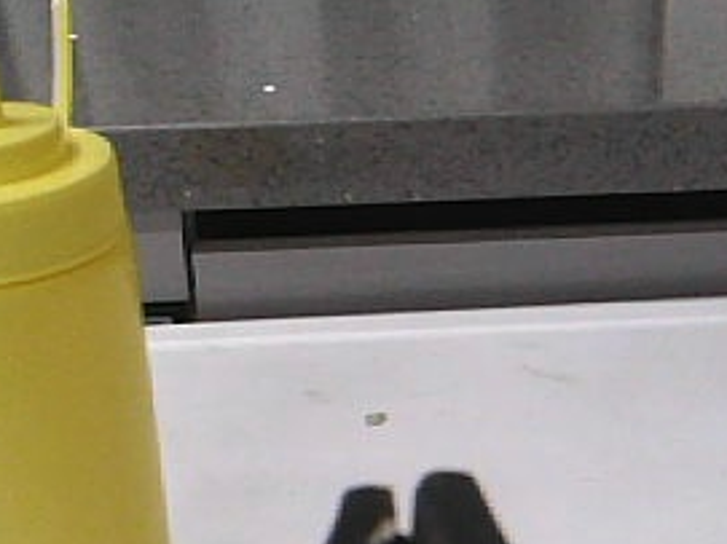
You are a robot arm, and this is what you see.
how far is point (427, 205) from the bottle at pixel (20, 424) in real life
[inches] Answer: 13in.
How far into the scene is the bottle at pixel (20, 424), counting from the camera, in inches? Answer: 12in.
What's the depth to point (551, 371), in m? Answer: 0.55m.
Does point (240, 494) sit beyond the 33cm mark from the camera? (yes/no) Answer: Yes.
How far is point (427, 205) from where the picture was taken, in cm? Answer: 61cm.
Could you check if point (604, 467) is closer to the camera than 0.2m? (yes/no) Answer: No.
